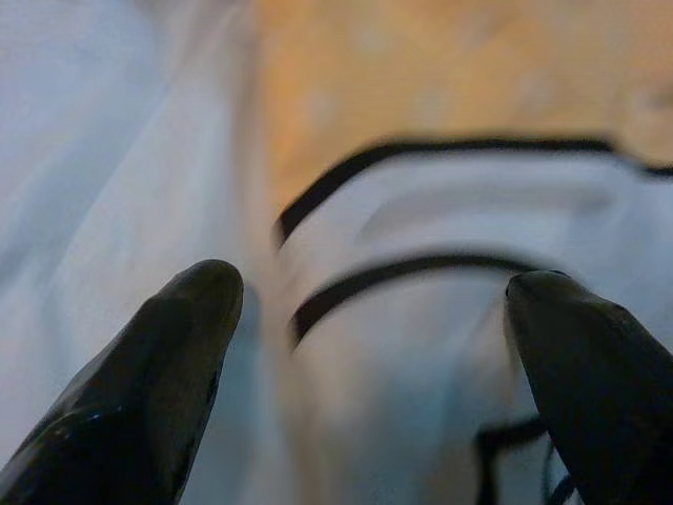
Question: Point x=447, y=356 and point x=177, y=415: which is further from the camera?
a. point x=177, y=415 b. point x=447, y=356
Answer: b

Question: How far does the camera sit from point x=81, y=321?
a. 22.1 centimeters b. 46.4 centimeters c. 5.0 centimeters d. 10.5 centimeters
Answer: d

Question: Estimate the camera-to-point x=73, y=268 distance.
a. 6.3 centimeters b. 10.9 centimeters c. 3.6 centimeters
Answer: b

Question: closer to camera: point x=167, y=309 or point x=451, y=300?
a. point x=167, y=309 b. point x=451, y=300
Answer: a

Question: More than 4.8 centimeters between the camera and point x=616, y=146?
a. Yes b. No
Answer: a

